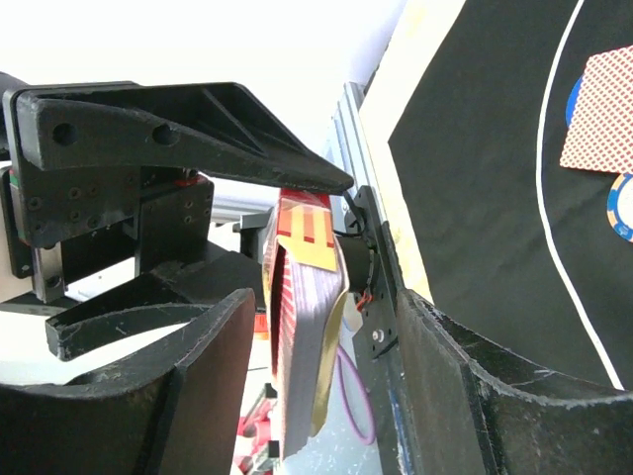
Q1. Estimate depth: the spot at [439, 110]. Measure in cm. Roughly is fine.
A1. 40

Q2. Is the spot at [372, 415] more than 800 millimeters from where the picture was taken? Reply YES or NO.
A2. NO

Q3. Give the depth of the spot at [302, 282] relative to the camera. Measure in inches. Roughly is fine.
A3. 5

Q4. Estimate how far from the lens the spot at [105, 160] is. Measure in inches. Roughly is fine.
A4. 6

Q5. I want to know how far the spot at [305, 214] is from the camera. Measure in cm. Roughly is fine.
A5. 16

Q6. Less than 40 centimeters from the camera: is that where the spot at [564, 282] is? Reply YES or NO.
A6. YES

